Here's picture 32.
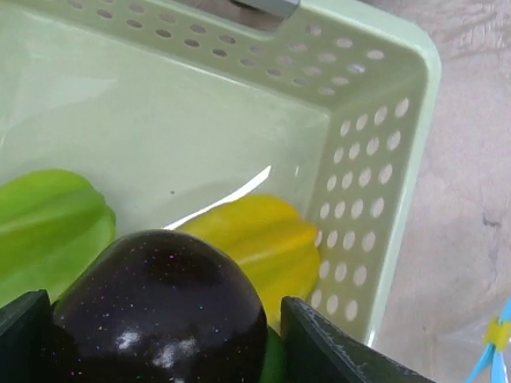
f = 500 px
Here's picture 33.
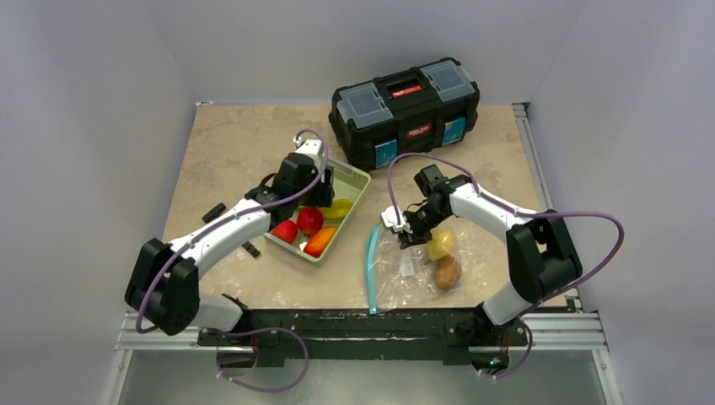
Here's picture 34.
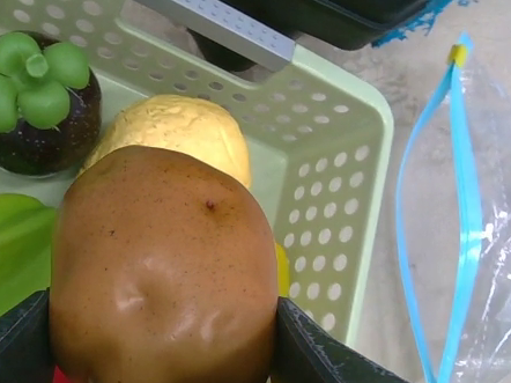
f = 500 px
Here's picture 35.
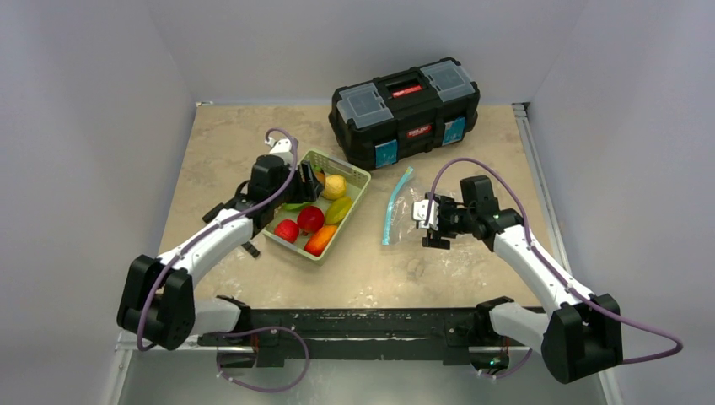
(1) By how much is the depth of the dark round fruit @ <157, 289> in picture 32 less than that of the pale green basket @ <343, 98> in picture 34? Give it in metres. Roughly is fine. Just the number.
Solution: 0.14
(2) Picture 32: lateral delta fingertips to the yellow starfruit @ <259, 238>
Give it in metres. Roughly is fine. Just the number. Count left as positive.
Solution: -0.04
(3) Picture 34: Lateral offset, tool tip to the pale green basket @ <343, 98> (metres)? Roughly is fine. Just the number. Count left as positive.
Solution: -0.08
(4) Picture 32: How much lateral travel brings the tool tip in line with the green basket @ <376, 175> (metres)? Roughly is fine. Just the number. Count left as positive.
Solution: -0.09
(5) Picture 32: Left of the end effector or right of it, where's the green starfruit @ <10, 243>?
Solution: left
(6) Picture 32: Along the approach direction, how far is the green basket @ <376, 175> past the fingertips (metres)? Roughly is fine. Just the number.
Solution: 0.08
